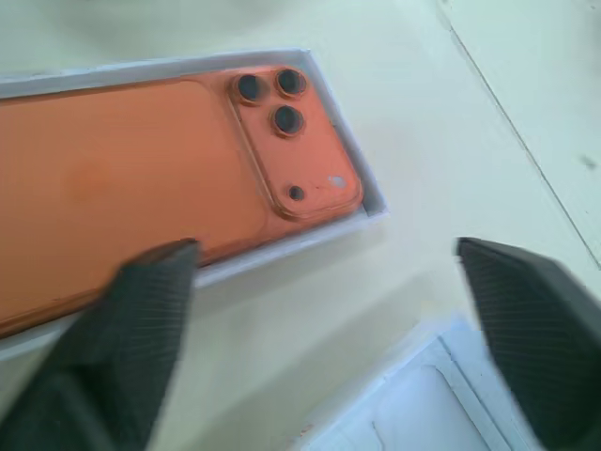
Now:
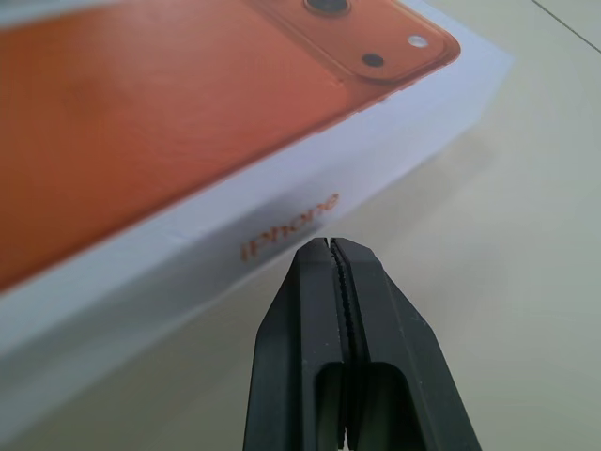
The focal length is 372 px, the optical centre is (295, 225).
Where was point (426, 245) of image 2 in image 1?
[307, 335]
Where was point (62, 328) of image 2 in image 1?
out of view
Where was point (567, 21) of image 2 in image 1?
[532, 154]
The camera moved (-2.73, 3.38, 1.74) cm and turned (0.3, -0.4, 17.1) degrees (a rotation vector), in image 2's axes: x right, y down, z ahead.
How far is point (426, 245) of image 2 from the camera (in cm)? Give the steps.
In image 1: (307, 335)
Lens distortion: small
Corrected for the turn = (307, 335) rotated by (-0.3, 0.4, -17.1) degrees = (342, 328)
Shift in x = 342 - 426 = -84 px
Pixels from centre = 342 - 295 = 47 px
Depth = (focal length · move right - pixels from centre · move ahead) / shift = (372 · (-2.73) - 47 · 1.74) / (-84) = (-1015.56 - 81.78) / (-84) = -1097.34 / (-84) = 13.1 cm
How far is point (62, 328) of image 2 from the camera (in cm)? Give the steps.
In image 1: out of view, so can't triangulate
Depth by eye ≈ 6.6 cm
